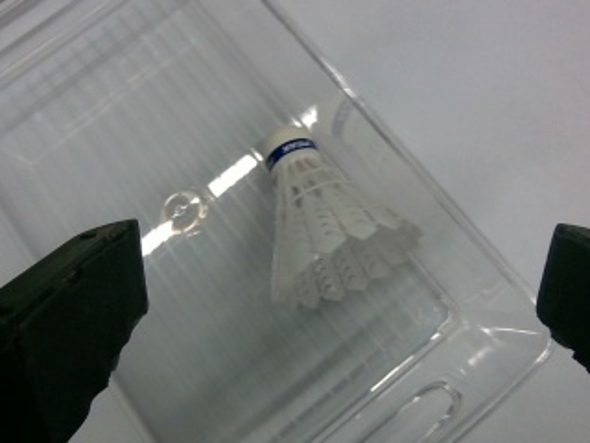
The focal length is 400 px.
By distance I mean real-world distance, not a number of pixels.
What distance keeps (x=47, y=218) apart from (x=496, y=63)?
9.80 inches

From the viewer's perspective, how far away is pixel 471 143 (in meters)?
0.202

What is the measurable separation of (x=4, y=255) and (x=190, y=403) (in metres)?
0.122

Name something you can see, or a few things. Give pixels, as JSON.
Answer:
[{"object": "white feathered shuttlecock", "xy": [329, 226]}, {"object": "clear plastic tray", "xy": [82, 139]}]

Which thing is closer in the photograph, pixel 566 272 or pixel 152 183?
pixel 566 272

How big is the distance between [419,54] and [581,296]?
171mm

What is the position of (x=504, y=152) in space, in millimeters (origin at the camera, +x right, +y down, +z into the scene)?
(106, -35, 200)

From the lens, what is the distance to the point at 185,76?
0.713ft

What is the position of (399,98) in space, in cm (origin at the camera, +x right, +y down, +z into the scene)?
(5.5, -6.4, 20.8)

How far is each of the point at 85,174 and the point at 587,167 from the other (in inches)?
10.10

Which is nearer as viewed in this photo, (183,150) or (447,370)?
(447,370)

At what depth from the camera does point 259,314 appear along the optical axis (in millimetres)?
193

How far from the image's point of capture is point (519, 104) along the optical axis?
0.669ft

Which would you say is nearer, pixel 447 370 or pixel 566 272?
pixel 566 272

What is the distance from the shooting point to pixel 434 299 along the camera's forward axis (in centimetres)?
18.9

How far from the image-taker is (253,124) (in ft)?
0.690

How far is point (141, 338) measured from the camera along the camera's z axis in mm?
194

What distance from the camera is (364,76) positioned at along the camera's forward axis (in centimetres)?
21.1
